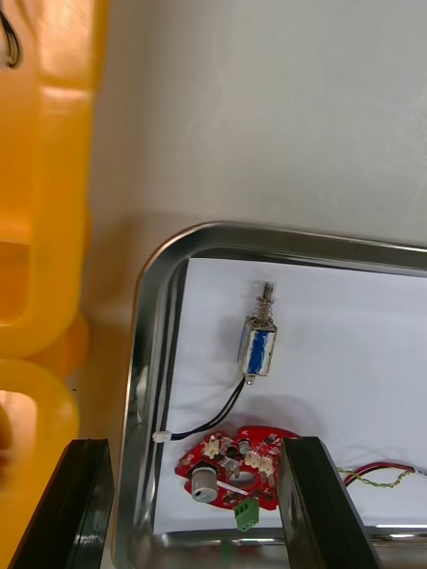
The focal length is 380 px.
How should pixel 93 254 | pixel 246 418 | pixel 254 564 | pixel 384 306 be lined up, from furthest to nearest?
pixel 254 564
pixel 246 418
pixel 384 306
pixel 93 254

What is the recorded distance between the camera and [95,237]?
18.7 centimetres

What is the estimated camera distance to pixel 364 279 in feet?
0.705

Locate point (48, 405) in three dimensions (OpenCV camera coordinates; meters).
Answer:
(-0.063, 0.047, 0.143)

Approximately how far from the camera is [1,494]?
241 millimetres

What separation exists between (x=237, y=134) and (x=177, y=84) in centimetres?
3.5

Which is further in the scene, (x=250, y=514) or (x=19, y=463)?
(x=250, y=514)

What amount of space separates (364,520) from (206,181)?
0.948 ft

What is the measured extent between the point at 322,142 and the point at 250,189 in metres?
0.041

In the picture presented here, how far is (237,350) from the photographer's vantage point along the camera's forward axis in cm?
22.2

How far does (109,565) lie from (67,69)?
1.096ft

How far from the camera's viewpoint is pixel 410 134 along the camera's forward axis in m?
0.189

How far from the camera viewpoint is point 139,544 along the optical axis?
255mm

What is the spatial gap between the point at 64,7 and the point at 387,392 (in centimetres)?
26.0

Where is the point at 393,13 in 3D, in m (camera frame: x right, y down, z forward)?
(0.080, -0.121, 0.166)

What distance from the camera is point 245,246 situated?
16.8 centimetres

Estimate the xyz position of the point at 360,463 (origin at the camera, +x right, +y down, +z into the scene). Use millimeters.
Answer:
(104, 127, 275)

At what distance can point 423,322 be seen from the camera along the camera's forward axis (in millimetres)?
232

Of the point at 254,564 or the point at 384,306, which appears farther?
the point at 254,564

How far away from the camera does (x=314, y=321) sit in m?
0.221

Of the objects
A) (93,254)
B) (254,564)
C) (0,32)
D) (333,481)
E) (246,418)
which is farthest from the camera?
(254,564)

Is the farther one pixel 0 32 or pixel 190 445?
pixel 190 445

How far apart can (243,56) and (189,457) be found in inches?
8.93
